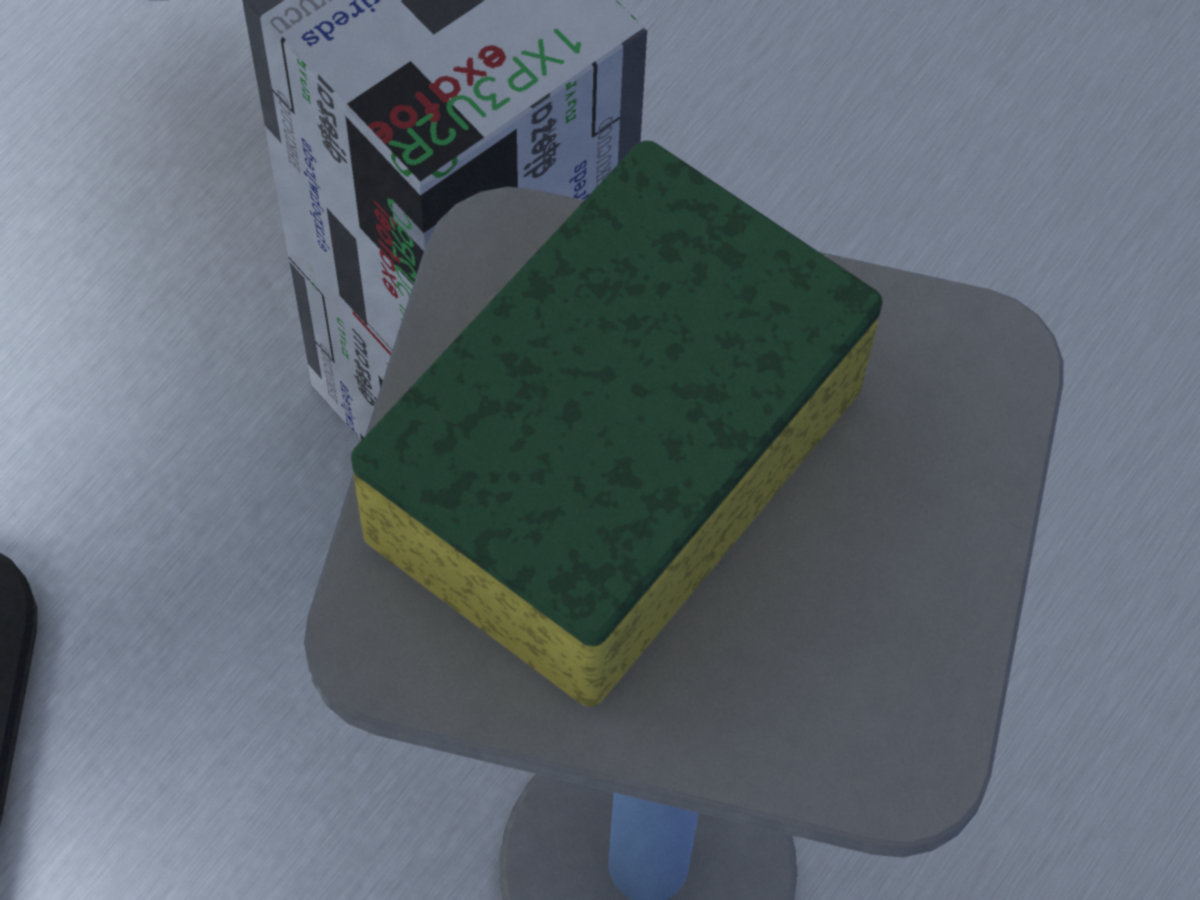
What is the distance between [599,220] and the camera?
1.616 feet

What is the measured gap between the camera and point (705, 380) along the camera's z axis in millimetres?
478

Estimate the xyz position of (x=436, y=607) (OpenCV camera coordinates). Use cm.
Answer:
(-3.2, 3.1, 49.8)

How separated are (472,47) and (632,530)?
19.8 cm

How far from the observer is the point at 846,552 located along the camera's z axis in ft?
1.66

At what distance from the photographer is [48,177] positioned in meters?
0.85

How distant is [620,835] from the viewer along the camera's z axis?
2.272ft

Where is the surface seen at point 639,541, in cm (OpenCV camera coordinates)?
(0.7, 1.7, 46.3)

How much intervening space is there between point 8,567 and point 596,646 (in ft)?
1.19

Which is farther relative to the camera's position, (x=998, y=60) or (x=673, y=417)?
(x=998, y=60)

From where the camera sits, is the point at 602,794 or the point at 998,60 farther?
the point at 998,60

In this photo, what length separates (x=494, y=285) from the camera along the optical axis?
0.53m

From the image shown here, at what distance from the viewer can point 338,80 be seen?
0.62 meters

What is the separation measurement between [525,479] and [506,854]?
29.5 centimetres

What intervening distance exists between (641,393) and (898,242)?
0.38 metres

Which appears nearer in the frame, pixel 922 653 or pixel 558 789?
pixel 922 653

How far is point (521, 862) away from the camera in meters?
0.74

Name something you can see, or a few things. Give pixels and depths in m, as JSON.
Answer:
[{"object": "sponge", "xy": [615, 419], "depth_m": 0.474}]
